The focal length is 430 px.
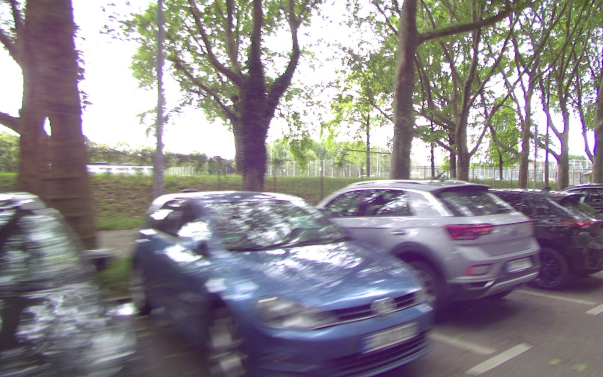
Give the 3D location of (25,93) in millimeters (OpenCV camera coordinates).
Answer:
(-14537, -4826, 23387)

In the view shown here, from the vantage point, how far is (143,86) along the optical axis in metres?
33.8

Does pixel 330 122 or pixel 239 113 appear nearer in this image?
pixel 239 113

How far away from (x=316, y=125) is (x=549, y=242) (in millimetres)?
27164

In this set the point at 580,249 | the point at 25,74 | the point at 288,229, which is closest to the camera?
the point at 288,229

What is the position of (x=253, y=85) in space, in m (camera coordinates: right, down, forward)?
(-1.74, -3.66, 15.94)

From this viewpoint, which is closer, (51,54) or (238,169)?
(51,54)

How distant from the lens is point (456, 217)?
15.1 ft

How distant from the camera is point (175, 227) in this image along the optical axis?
4573 millimetres

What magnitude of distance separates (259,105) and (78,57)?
999cm

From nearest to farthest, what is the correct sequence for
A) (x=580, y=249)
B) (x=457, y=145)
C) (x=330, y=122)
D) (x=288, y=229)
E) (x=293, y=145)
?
(x=288, y=229), (x=580, y=249), (x=457, y=145), (x=293, y=145), (x=330, y=122)

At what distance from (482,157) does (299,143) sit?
1037 inches

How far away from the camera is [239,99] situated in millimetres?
16350

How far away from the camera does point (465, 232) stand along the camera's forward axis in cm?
446

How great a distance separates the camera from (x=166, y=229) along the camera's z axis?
4806 millimetres

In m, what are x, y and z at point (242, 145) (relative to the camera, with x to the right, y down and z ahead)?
(-2.18, -1.52, 16.15)

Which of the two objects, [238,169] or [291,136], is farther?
[291,136]

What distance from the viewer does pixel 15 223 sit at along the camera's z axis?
349cm

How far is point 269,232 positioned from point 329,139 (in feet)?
112

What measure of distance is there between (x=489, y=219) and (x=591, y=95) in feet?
169

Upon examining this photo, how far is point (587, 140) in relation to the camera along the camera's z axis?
37652 millimetres

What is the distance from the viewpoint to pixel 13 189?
3.79m

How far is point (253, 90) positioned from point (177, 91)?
1899 cm
